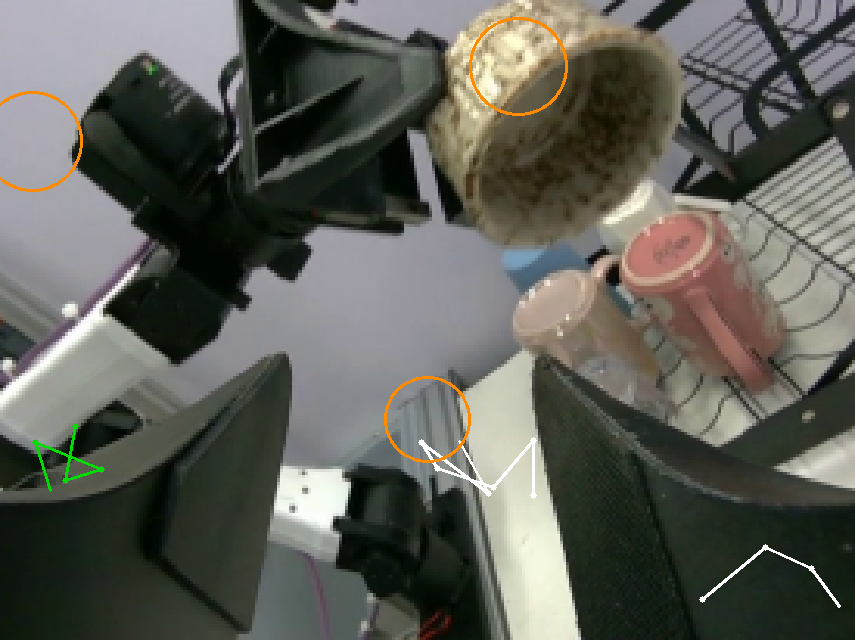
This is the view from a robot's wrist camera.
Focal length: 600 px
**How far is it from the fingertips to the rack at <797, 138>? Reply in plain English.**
I'd put it at 263 mm.

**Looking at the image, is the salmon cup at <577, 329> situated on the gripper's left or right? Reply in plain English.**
Should be right.

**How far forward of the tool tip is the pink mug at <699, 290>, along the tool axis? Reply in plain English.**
Approx. 188 mm.

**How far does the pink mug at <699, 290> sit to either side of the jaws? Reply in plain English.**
Looks like 205 mm to the right.

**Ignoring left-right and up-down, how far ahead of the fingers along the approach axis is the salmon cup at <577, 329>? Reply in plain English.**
That'd be 200 mm.

